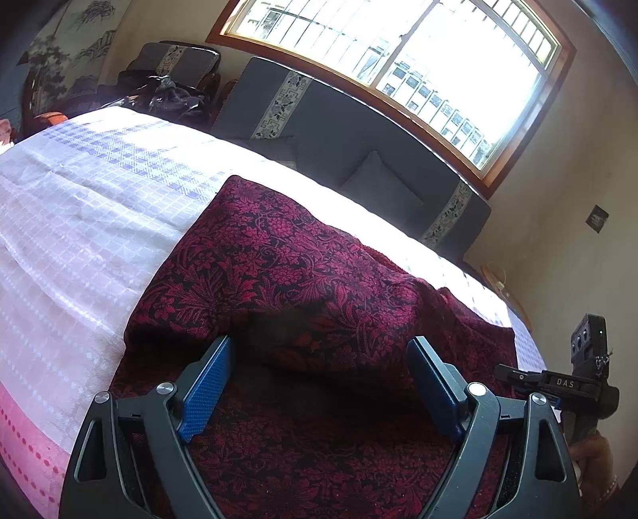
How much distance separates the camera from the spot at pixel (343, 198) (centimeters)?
43.5cm
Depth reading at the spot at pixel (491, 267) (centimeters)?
138.1cm
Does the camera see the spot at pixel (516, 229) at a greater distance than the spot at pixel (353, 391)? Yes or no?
yes
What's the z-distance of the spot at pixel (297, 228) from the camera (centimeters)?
17.4cm
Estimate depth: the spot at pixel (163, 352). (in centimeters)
10.9cm
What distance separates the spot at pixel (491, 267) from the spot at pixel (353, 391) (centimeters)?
169.4cm
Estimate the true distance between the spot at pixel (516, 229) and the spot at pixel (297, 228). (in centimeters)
193.2cm
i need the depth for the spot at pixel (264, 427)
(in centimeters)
11.4cm
